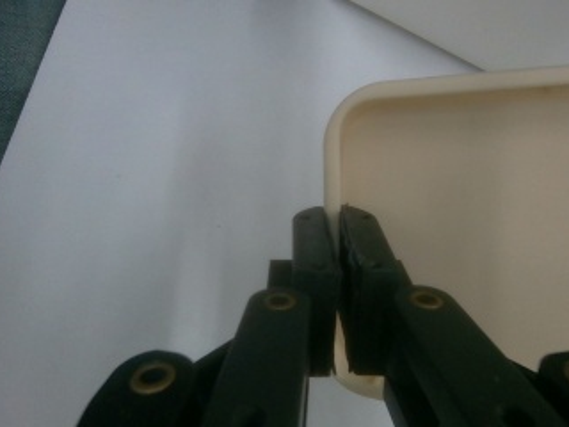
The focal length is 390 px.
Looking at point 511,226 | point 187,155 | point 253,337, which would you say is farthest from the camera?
point 187,155

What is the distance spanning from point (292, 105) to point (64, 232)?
0.12m

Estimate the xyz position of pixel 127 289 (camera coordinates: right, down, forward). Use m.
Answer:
(-0.060, 0.029, 0.149)

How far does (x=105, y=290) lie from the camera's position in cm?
14.6

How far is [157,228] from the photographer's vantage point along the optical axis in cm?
16.0

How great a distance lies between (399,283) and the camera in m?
0.08

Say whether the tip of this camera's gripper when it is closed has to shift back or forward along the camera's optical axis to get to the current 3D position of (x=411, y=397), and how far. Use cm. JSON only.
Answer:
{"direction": "back", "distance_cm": 4.8}

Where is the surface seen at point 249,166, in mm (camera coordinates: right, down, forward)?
(-16, -22, 183)

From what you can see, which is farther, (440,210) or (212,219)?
(212,219)

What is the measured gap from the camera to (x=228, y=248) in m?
0.17

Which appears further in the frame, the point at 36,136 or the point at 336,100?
the point at 336,100

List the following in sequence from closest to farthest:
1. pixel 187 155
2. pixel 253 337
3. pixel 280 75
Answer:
pixel 253 337, pixel 187 155, pixel 280 75

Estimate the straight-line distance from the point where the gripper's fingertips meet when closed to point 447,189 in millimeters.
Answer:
42

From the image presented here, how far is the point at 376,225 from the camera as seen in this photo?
9.5 centimetres

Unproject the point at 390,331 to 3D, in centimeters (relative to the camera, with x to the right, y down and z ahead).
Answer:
(2.0, 2.3, 7.3)

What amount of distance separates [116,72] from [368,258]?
0.15 m

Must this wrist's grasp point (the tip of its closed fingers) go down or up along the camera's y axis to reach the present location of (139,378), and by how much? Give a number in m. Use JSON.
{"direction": "down", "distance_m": 0.017}

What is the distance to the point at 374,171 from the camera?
124mm

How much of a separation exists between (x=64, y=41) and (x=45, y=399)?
14.0 cm

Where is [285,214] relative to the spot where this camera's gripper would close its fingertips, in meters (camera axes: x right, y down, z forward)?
(-0.012, -0.006, 0.072)

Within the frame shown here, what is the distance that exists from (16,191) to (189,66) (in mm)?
91

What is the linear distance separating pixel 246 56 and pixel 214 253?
0.343ft

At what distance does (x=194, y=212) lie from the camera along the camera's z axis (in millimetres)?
168

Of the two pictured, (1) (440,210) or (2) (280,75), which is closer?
(1) (440,210)

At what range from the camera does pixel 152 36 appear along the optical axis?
0.18 m

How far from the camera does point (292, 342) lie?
6.1 centimetres

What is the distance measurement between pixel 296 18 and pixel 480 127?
0.15m
